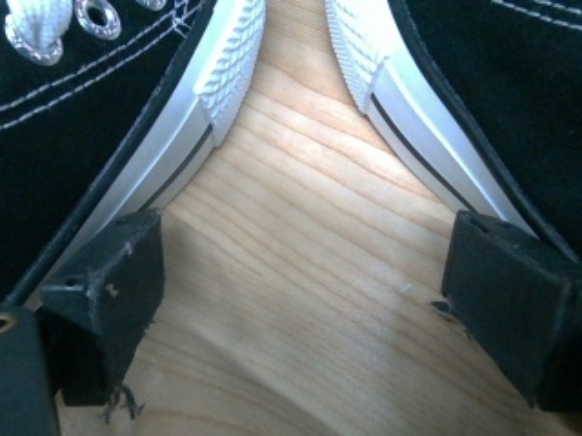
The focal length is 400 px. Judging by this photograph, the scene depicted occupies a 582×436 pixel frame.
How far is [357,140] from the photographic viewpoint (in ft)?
0.422

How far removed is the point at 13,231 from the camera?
0.074m

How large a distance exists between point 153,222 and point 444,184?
3.01 inches

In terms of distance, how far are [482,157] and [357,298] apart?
4.6 centimetres

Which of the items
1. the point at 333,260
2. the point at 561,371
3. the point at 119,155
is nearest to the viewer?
the point at 561,371

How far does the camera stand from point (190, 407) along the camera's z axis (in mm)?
97

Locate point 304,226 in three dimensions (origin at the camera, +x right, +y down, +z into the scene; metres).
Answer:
(0.004, 0.002, 0.114)

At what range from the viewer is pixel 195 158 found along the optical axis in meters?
0.114

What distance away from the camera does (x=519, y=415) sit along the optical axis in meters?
0.095

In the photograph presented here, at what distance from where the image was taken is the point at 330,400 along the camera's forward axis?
0.096 metres

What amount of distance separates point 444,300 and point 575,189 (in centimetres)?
4.1

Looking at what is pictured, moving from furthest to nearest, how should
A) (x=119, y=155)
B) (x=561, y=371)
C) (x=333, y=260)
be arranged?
(x=333, y=260) > (x=119, y=155) > (x=561, y=371)

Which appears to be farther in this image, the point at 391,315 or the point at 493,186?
the point at 391,315

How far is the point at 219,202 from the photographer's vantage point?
0.382 ft

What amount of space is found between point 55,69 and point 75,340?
2.06 inches

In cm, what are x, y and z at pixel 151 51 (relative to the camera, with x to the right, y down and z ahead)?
(-3.3, -4.0, 9.1)

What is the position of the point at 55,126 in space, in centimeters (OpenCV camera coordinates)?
(-4.7, -1.8, 7.6)

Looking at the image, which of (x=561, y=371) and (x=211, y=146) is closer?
(x=561, y=371)

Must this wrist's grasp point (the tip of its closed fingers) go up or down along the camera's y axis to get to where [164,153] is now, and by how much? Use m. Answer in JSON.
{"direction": "up", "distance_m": 0.023}

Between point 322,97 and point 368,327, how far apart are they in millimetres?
78

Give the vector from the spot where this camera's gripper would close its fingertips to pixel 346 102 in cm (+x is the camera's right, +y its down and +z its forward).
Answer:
(1.7, -4.6, 2.4)

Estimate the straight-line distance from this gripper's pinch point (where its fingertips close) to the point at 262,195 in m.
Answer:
0.017

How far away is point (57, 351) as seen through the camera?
0.061 m

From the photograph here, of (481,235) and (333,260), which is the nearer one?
(481,235)

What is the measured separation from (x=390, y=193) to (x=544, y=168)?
0.044 metres

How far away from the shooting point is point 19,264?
0.251ft

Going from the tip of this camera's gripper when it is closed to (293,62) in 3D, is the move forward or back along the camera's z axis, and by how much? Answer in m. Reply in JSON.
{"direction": "forward", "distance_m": 0.032}
